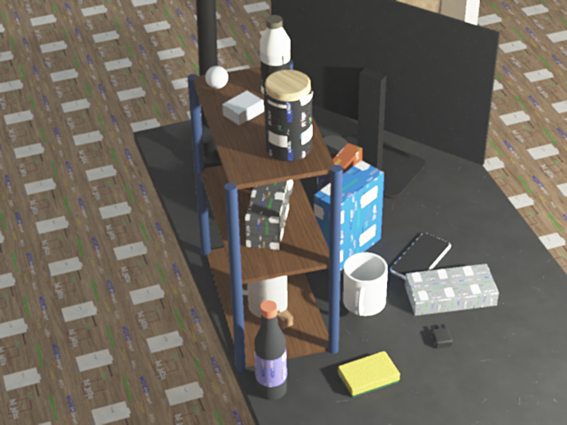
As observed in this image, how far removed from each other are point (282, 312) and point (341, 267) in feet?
0.684

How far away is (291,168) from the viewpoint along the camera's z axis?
2.156 metres

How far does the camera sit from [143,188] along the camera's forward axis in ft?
13.390

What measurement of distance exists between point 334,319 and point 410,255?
1.135 ft

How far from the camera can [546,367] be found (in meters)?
2.419

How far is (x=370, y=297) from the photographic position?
2.503m

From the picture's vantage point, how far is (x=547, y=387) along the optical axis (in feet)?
7.809

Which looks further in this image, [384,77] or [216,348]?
[216,348]

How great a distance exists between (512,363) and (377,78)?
71.0cm

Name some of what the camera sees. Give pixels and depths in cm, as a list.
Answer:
- ball (216,77): 231.8 cm
- box (354,210): 257.0 cm

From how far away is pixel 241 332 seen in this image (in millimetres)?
2349

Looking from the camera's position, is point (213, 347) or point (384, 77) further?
point (213, 347)

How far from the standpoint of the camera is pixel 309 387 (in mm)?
2389

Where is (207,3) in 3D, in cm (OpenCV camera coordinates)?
(-16.2, -44.8, 258.4)

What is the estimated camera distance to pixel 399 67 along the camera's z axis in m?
2.685

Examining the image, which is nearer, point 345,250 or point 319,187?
point 345,250

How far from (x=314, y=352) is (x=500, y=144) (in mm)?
1980

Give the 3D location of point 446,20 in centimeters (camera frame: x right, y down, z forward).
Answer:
(34.3, -40.3, 254.0)
